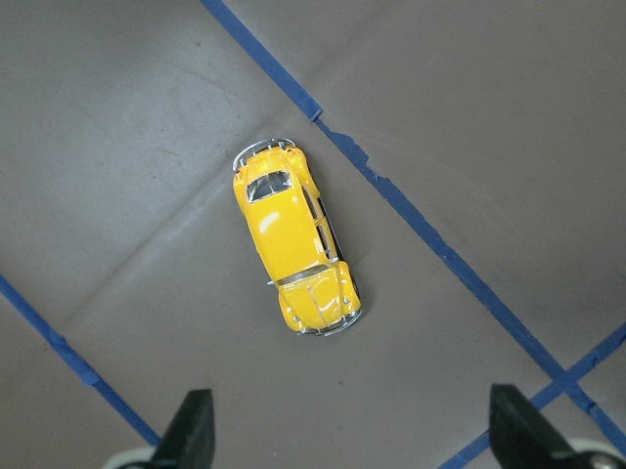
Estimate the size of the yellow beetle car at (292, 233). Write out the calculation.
True size: about 13.1 cm
Edge pixels: (257, 142), (331, 333)
Apparent size = sqrt((331 - 257)^2 + (333 - 142)^2) = 205 px
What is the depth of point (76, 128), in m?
0.299
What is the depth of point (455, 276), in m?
0.290
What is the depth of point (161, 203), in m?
0.301
